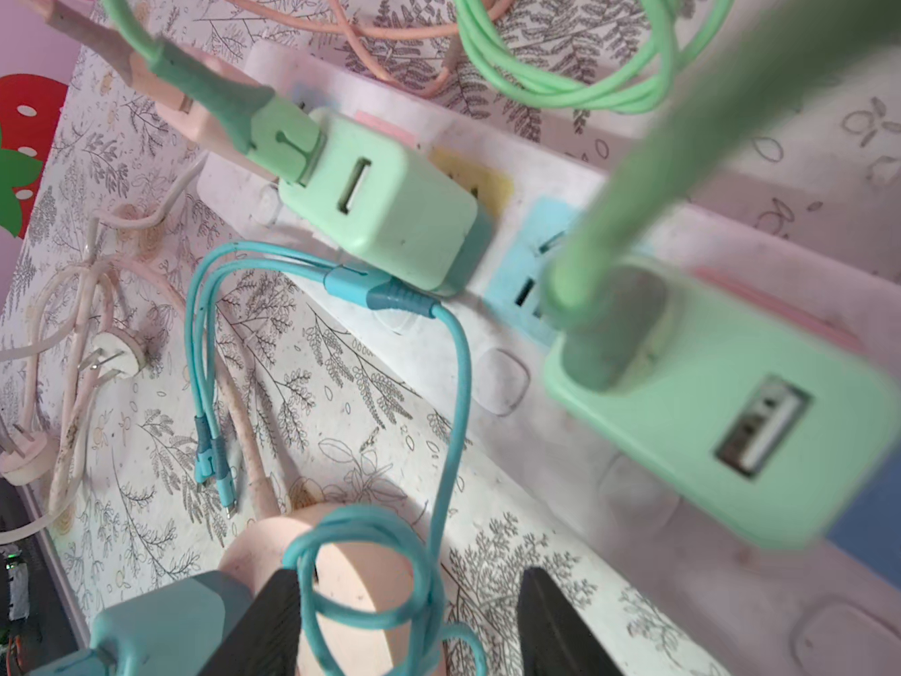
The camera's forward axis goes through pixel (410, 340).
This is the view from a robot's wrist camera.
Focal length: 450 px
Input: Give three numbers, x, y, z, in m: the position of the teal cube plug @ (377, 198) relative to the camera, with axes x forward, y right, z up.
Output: (0.099, -0.007, 0.029)
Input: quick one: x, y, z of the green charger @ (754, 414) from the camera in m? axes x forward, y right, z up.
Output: (0.058, 0.045, -0.009)
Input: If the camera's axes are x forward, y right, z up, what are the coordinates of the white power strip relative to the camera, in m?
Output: (0.081, 0.083, -0.057)
